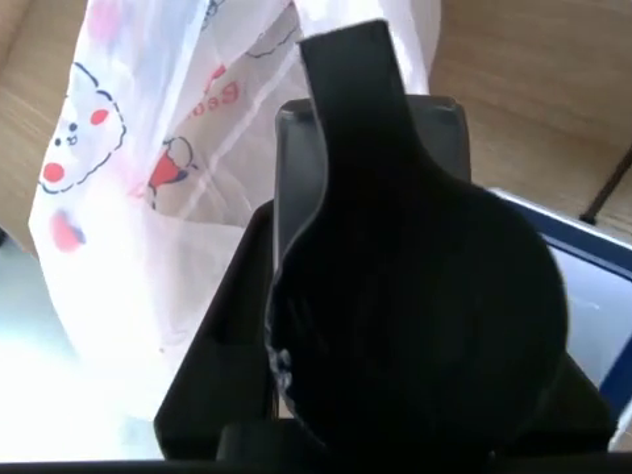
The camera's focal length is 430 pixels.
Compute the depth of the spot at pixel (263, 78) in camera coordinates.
33.4 centimeters

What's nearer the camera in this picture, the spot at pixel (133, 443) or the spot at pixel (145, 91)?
The spot at pixel (145, 91)

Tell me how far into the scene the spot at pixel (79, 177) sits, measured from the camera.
26.0 centimeters

